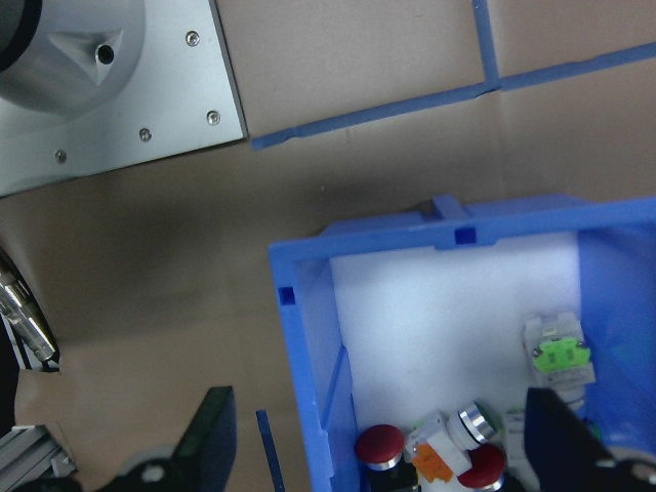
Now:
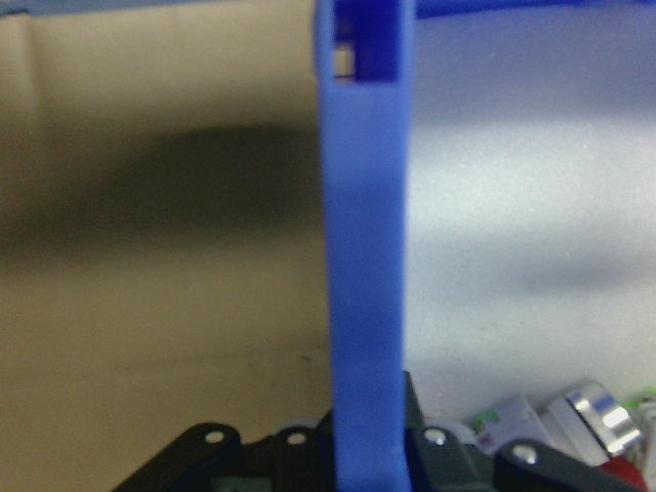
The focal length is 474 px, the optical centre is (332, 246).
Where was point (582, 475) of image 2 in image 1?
on the gripper
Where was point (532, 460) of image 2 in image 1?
on the gripper
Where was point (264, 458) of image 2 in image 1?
on the gripper
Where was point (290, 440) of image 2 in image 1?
on the gripper
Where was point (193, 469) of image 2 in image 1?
on the gripper
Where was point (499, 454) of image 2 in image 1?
on the gripper
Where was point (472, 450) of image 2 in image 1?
on the gripper
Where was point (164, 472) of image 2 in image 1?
on the gripper
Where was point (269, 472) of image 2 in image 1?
on the gripper
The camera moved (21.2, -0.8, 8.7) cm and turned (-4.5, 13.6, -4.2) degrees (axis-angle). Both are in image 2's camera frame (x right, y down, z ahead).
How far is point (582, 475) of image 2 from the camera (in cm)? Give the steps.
Match in image 1: it moves with the camera, so can't triangulate
Depth by eye ~ 9.9 cm
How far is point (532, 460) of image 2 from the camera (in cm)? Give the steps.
Match in image 1: it moves with the camera, so can't triangulate
Depth by eye ~ 10.1 cm
